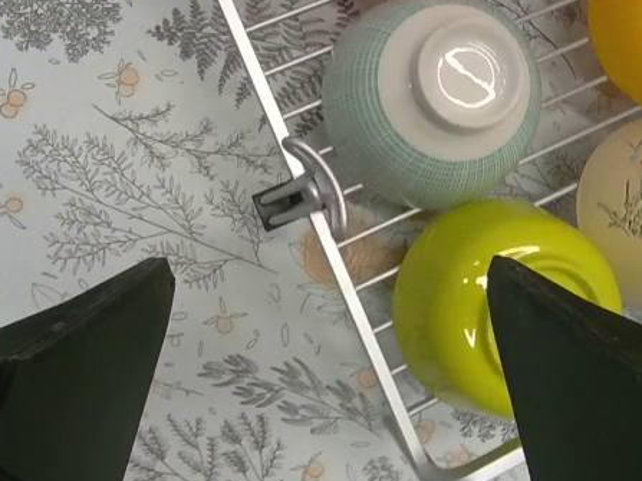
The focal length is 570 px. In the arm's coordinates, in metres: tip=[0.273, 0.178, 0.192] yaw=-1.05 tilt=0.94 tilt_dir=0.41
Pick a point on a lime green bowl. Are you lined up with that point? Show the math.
Lime green bowl: pixel (450, 299)
Spot straight below the gripper: (289, 248)
Offset right in the image ≈ 0.065 m
Offset up in the image ≈ -0.019 m
Image right, in the arm's axes = (cos(yaw), sin(yaw)) = (cos(-1.05), sin(-1.05)) = (0.498, -0.867)
Image up, in the arm's axes = (-sin(yaw), cos(yaw)) = (0.867, 0.498)
Move = offset right × image right + offset up × image up = 0.065 × (0.498, -0.867) + (-0.019) × (0.867, 0.498) = (0.016, -0.066) m
New position = tip + move = (0.273, 0.178) + (0.016, -0.066) = (0.289, 0.112) m
Length of the move = √(0.016² + (-0.066)²) = 0.068 m
Lined up (within 0.02 m)? 0.068 ≥ 0.02, so no
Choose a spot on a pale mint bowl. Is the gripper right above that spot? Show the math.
Pale mint bowl: pixel (434, 98)
Spot straight below the gripper: (289, 248)
Offset right in the image ≈ 0.053 m
Offset up in the image ≈ 0.065 m
Image right, in the arm's axes = (cos(yaw), sin(yaw)) = (cos(-1.05), sin(-1.05)) = (0.498, -0.867)
Image up, in the arm's axes = (-sin(yaw), cos(yaw)) = (0.867, 0.498)
Move = offset right × image right + offset up × image up = 0.053 × (0.498, -0.867) + 0.065 × (0.867, 0.498) = (0.083, -0.014) m
New position = tip + move = (0.273, 0.178) + (0.083, -0.014) = (0.356, 0.164) m
Length of the move = √(0.083² + (-0.014)²) = 0.084 m
Lined up (within 0.02 m)? 0.084 ≥ 0.02, so no
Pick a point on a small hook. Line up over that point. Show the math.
Small hook: pixel (305, 184)
Spot straight below the gripper: (289, 248)
Offset right in the image ≈ 0.003 m
Offset up in the image ≈ 0.032 m
Image right, in the arm's axes = (cos(yaw), sin(yaw)) = (cos(-1.05), sin(-1.05)) = (0.498, -0.867)
Image up, in the arm's axes = (-sin(yaw), cos(yaw)) = (0.867, 0.498)
Move = offset right × image right + offset up × image up = 0.003 × (0.498, -0.867) + 0.032 × (0.867, 0.498) = (0.029, 0.013) m
New position = tip + move = (0.273, 0.178) + (0.029, 0.013) = (0.302, 0.191) m
Length of the move = √(0.029² + 0.013²) = 0.032 m
Lined up to begin with (within 0.02 m)? 0.032 ≥ 0.02, so no
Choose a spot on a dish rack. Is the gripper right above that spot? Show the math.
Dish rack: pixel (269, 19)
Spot straight below the gripper: (289, 248)
Offset right in the image ≈ -0.013 m
Offset up in the image ≈ 0.133 m
Image right, in the arm's axes = (cos(yaw), sin(yaw)) = (cos(-1.05), sin(-1.05)) = (0.498, -0.867)
Image up, in the arm's axes = (-sin(yaw), cos(yaw)) = (0.867, 0.498)
Move = offset right × image right + offset up × image up = -0.013 × (0.498, -0.867) + 0.133 × (0.867, 0.498) = (0.109, 0.078) m
New position = tip + move = (0.273, 0.178) + (0.109, 0.078) = (0.382, 0.256) m
Length of the move = √(0.109² + 0.078²) = 0.134 m
Lined up (within 0.02 m)? 0.134 ≥ 0.02, so no
